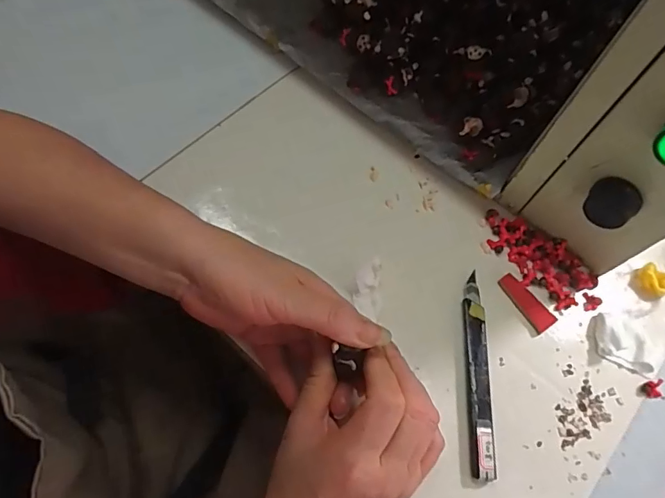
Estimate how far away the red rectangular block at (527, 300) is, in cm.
35.5
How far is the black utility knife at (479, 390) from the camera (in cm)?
32.5
